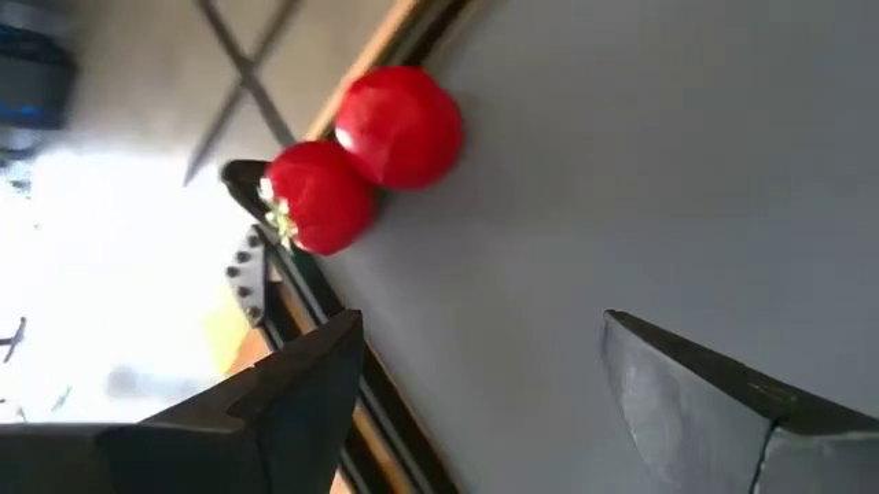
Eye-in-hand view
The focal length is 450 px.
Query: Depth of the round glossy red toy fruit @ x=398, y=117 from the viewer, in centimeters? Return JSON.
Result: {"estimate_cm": 23.2}
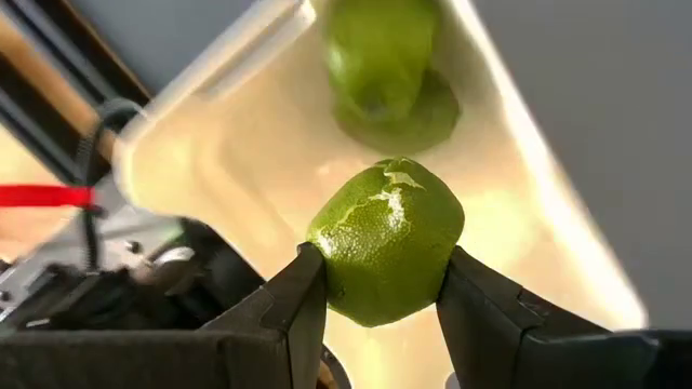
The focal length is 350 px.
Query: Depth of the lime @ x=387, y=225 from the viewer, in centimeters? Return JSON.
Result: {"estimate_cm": 8.7}
